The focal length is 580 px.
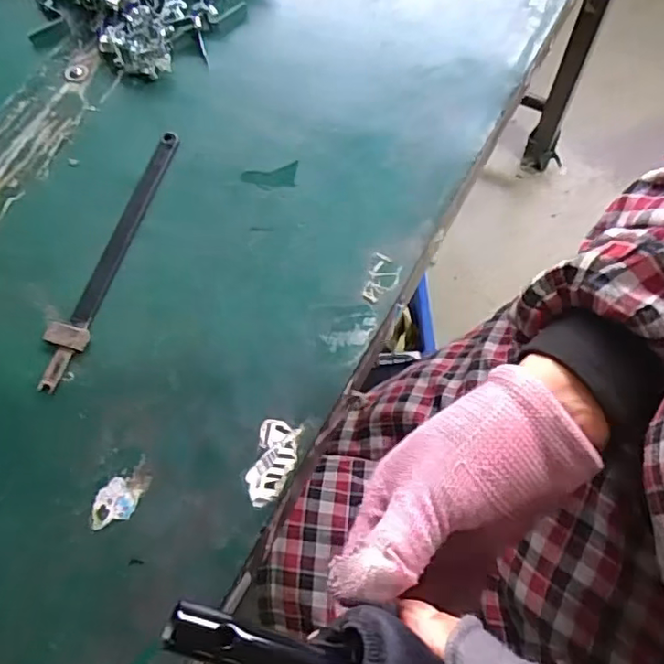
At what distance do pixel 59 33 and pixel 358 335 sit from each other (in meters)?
0.31

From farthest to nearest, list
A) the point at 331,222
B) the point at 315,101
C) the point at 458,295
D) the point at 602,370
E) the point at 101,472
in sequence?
the point at 458,295 > the point at 315,101 > the point at 331,222 > the point at 101,472 > the point at 602,370

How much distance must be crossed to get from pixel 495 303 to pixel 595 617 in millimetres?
821

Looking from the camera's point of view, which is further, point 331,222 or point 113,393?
point 331,222

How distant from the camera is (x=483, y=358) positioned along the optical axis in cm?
43.9

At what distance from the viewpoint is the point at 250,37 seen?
1.319 feet

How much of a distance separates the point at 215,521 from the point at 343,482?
147mm

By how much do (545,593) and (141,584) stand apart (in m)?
0.21

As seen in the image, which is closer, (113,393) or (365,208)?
(113,393)

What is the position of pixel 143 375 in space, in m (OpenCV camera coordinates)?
(-0.102, 0.023, 0.315)

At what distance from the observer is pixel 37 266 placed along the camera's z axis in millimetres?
348

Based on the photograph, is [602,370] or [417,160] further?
[417,160]

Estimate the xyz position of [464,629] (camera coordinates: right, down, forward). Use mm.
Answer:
(48, 108, 212)

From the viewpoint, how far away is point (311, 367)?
1.014ft

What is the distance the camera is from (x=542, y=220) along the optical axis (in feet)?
3.68

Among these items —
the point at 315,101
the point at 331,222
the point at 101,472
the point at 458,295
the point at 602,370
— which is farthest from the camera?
the point at 458,295

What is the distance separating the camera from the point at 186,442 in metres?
0.30

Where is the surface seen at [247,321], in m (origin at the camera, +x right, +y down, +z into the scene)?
(-0.047, -0.006, 0.324)

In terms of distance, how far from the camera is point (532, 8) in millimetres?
397

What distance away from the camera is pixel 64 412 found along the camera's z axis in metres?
0.31

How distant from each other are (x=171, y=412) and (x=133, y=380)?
2.9 centimetres

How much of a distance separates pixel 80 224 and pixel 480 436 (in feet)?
0.88

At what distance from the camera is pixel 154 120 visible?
382 millimetres
